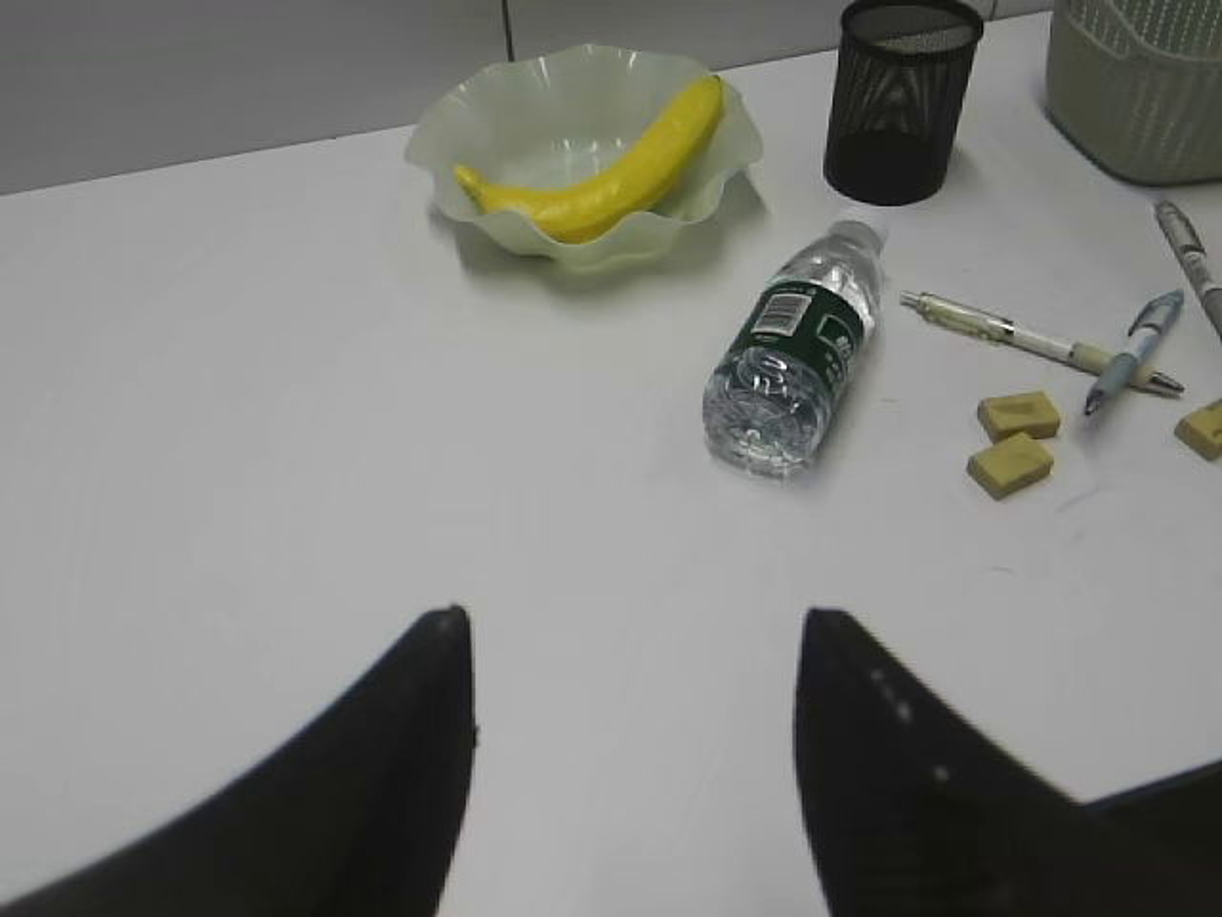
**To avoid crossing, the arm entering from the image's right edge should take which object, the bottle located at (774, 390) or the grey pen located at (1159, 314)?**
The grey pen

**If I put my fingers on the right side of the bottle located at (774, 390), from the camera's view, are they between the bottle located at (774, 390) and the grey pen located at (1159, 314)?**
Yes

